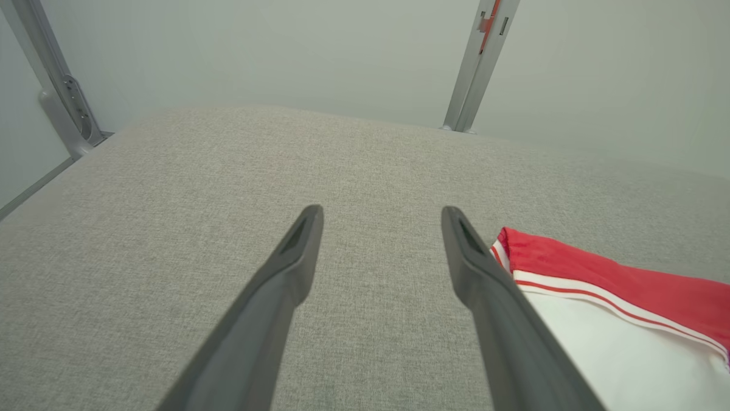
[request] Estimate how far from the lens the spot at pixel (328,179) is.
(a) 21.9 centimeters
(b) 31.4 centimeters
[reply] b
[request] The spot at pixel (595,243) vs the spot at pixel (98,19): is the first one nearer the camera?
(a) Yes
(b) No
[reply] a
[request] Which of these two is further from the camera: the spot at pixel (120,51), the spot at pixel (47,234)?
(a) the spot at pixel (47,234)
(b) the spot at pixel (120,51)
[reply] b
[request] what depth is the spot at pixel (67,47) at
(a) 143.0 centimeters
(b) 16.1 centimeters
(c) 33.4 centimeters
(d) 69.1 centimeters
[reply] d
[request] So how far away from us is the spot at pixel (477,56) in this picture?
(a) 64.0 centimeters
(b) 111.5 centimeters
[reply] a
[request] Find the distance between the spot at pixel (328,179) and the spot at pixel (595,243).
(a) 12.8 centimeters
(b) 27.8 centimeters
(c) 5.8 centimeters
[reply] b
